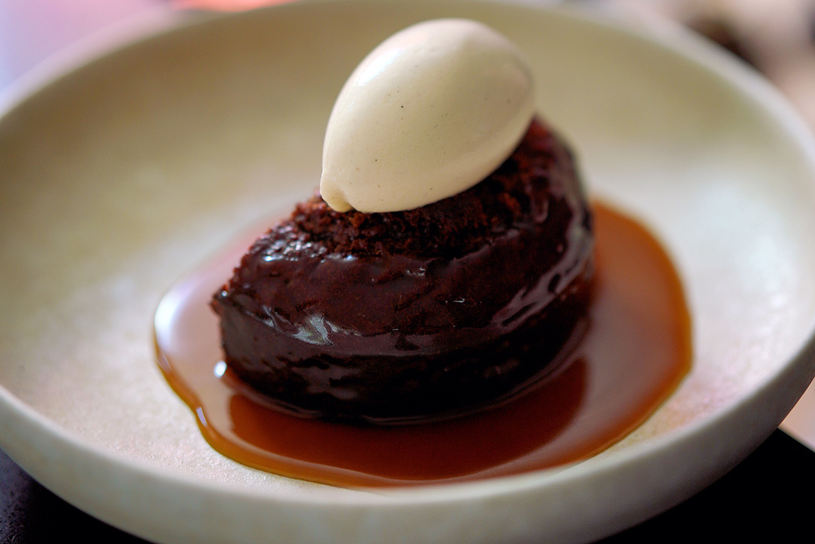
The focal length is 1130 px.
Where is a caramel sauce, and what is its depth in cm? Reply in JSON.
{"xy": [474, 441], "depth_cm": 22.7}
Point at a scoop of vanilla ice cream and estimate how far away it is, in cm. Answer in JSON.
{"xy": [425, 116], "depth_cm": 22.7}
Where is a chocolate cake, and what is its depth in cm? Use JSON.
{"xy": [415, 296], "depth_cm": 22.3}
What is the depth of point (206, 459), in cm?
22.5
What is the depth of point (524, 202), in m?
0.239
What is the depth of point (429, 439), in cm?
22.8
